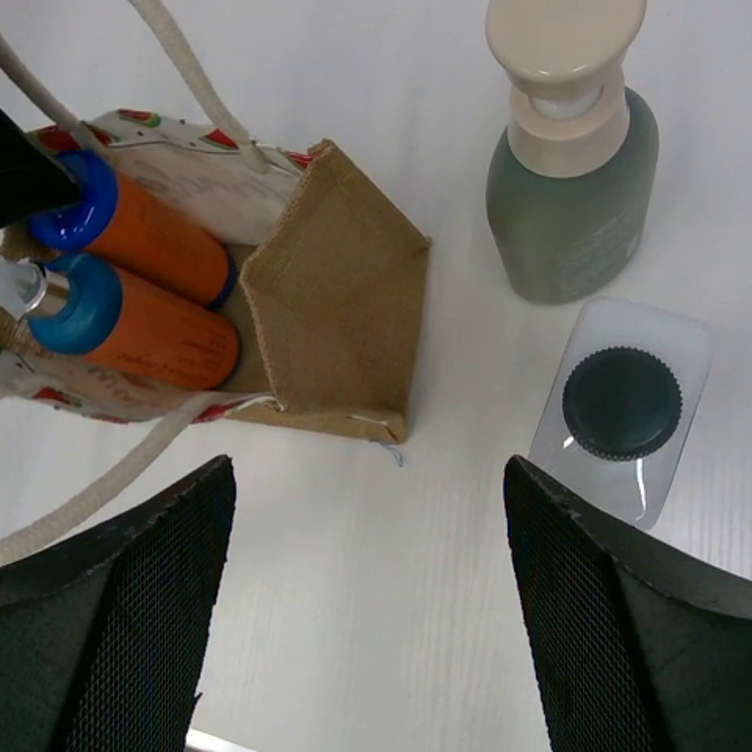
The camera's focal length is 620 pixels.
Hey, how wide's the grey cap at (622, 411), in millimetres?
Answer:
35 millimeters
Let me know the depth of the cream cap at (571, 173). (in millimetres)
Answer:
245 millimeters
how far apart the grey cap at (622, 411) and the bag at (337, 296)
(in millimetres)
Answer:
174 millimeters
